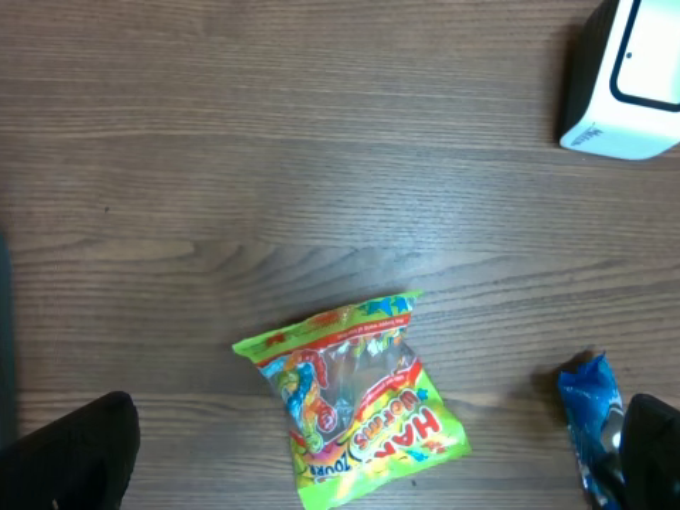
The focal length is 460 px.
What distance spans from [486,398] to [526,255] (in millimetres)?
129

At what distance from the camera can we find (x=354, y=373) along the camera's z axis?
345 mm

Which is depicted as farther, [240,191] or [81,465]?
[240,191]

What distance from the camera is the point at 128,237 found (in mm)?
383

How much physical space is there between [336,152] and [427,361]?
194 mm

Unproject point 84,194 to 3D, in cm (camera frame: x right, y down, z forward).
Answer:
(-20.4, -4.8, 38.2)

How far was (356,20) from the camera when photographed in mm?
395

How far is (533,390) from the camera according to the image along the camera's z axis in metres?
0.391

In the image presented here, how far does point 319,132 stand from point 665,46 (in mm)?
272

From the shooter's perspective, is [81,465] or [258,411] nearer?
[81,465]

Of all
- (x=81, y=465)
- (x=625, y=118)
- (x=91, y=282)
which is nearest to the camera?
(x=81, y=465)

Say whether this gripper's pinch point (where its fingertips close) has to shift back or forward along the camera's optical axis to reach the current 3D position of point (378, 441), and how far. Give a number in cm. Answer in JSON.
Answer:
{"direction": "forward", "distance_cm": 26.0}

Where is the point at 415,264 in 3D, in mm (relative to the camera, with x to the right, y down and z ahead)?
(65, 8, 390)

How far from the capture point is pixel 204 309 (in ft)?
1.255

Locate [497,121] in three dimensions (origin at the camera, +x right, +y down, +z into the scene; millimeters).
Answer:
(140, -118, 397)

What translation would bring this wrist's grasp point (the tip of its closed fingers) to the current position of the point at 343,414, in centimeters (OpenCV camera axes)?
(-0.3, 8.3, 24.3)

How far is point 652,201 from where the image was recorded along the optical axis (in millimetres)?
400

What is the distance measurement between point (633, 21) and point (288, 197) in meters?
0.295

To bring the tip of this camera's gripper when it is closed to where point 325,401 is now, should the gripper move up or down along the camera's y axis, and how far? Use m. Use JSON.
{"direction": "down", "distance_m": 0.071}

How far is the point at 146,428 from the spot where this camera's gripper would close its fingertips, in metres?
0.044

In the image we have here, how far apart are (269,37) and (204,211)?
6.17 inches

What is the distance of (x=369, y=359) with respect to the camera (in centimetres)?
34.7

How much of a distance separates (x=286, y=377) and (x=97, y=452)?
249 mm

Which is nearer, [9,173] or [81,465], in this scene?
[81,465]

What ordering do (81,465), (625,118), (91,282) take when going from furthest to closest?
1. (91,282)
2. (625,118)
3. (81,465)

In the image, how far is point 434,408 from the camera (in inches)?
14.40

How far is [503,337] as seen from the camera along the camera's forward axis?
1.283 ft
